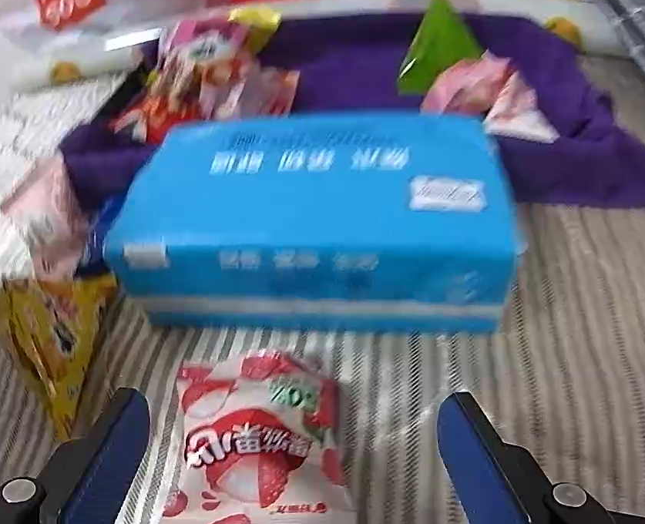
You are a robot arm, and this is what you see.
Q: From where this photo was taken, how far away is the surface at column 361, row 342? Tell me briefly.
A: 7.6in.
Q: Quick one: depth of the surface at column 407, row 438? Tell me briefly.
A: 6.4in from the camera.
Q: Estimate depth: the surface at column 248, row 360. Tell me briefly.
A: 6.9in from the camera.
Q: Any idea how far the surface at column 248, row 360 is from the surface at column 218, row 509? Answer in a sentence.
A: I get 2.3in.
